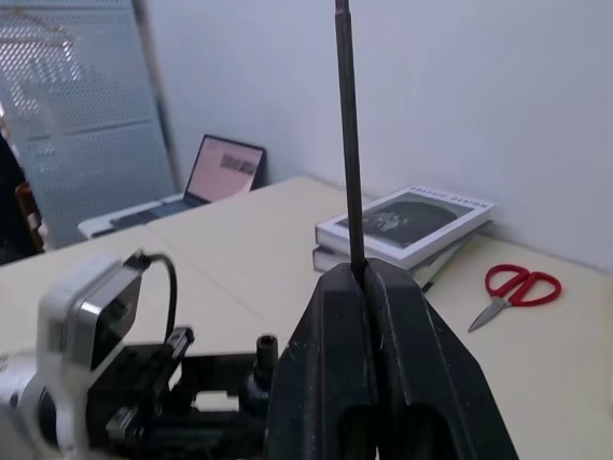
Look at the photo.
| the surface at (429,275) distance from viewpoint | 532 mm. |
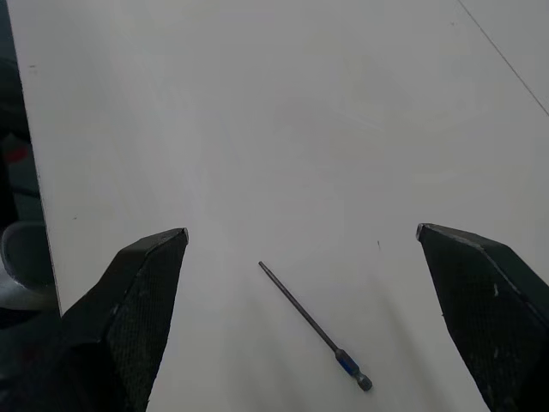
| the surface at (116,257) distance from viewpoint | 74 mm. |
